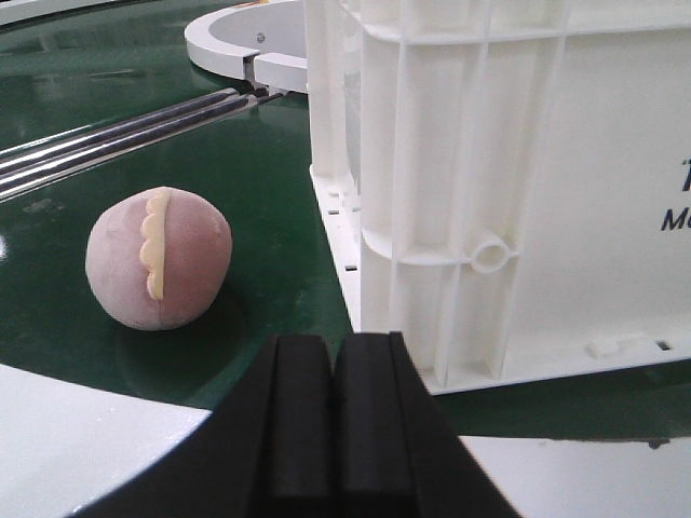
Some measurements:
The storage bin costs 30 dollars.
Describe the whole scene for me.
A pale pink ball with a cream wavy strip sits on a dark green surface, to the left of a large white plastic container. Behind them are some shiny metal rods and part of a white round-edged object. A dark gripper reaches in from the bottom edge, over a pale area in the foreground.

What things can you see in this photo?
I can see a pink ball with a cream strip, a white plastic container, metal rods, a white curved object, a dark green surface and a black gripper.

Who is nearer to the camera, the surface at 590,208 or the point near 158,257?
The closer one is the surface at 590,208.

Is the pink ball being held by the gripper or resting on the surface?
It is resting on the dark green surface, not held.

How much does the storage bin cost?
30 dollars

